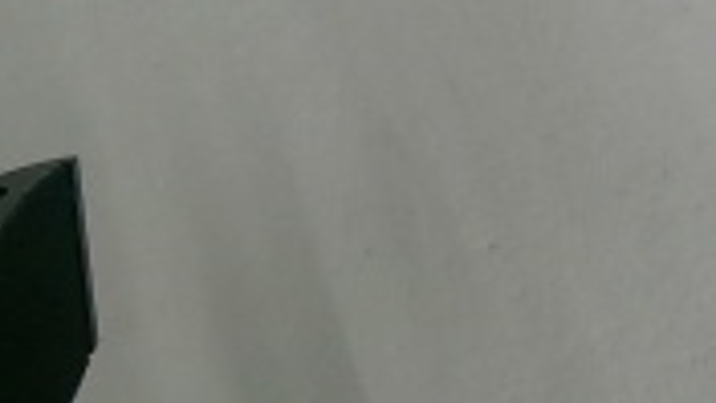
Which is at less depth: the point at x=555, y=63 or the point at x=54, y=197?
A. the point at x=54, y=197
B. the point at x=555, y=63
A
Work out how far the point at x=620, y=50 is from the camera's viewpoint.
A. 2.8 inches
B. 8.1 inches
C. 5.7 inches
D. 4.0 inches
B
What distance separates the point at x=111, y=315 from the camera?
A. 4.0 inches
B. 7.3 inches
B
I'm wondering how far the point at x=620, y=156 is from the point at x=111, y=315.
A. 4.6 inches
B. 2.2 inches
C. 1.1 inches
A
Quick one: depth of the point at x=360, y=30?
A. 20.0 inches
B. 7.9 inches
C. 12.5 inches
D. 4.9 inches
B
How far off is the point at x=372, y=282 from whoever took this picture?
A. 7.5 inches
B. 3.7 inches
A
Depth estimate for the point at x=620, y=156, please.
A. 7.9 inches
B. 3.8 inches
A
